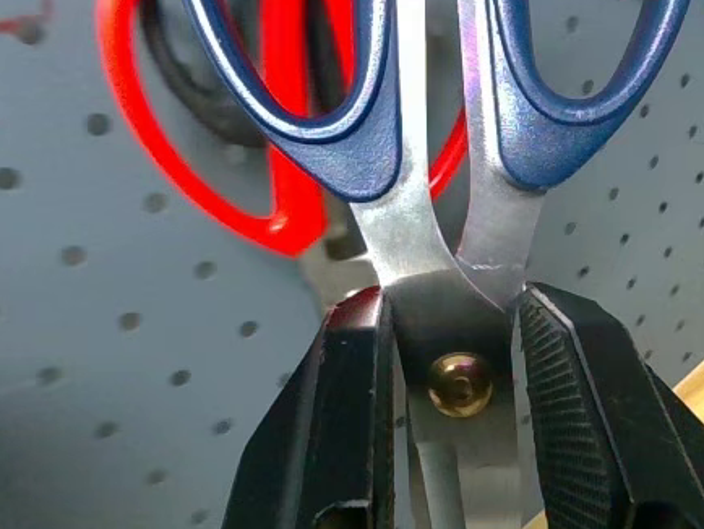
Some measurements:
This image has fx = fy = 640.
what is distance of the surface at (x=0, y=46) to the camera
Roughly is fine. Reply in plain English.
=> 140 millimeters.
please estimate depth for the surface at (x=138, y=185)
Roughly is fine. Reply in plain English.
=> Maybe 163 millimeters.
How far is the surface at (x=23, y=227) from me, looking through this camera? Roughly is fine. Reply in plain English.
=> Estimated at 157 millimeters.
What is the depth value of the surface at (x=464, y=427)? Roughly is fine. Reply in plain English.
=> I'd say 100 millimeters.
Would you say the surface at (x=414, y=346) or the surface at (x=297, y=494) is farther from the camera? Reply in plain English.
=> The surface at (x=414, y=346) is deeper.
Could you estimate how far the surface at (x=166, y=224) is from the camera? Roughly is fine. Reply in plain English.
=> 171 millimeters.
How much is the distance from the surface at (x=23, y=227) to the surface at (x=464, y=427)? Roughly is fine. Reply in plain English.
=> Just about 117 millimeters.
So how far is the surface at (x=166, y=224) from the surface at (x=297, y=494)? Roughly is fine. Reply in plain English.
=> roughly 121 millimeters
